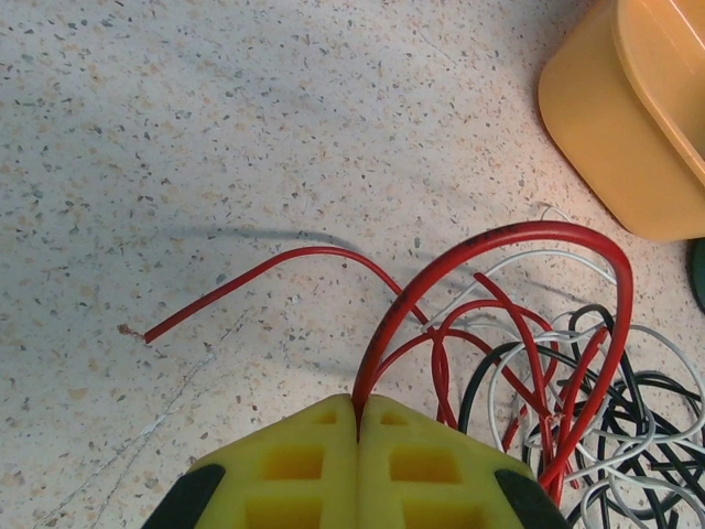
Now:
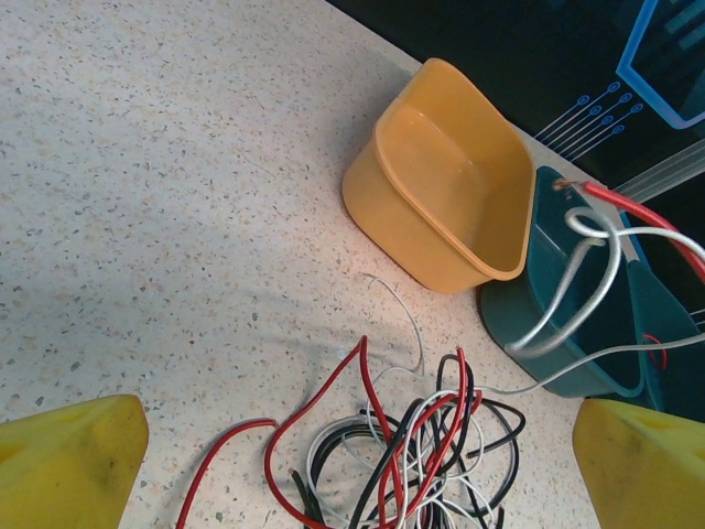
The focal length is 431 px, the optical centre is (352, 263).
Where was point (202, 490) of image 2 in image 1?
hidden
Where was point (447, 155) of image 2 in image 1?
[681, 47]
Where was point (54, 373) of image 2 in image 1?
[200, 283]
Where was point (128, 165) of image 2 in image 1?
[286, 37]
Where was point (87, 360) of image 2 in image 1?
[233, 273]
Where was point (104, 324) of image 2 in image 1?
[251, 233]
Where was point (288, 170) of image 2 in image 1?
[472, 55]
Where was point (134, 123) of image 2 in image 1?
out of view
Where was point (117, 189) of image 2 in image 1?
[272, 66]
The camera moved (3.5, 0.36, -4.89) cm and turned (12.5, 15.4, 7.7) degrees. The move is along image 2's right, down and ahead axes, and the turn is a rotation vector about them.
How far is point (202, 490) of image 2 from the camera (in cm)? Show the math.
Same point in image 1: hidden, so can't triangulate
Depth by eye ≈ 20.1 cm
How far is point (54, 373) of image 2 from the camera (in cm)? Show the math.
Same point in image 1: (200, 283)
Lens distortion: small
With the camera's turn undone = (200, 283) rotated by (-12.5, -15.4, -7.7) degrees = (53, 424)
Disparity in y = 424 − 373 = 51 px
Pixels from centre = 424 − 263 = 161 px
Depth = (focal length × move down − pixels from centre × move ahead) / disparity = (431 × 0.36 − 161 × (-4.89)) / 51 = (155.16 − (-787.29)) / 51 = 942.45 / 51 = 18.5 cm
